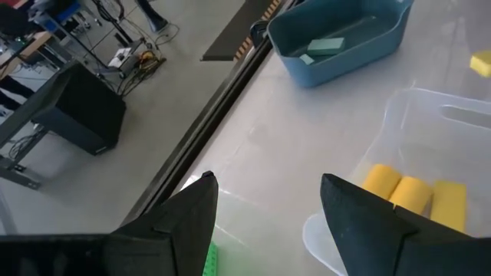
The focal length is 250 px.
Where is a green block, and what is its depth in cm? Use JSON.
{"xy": [326, 46], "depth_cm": 44.3}
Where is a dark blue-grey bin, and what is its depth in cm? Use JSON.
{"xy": [367, 21], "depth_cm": 45.5}
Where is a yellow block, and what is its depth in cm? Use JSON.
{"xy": [447, 215], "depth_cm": 23.2}
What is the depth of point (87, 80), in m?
2.301
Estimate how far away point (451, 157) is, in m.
0.275
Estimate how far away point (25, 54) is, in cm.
207.0
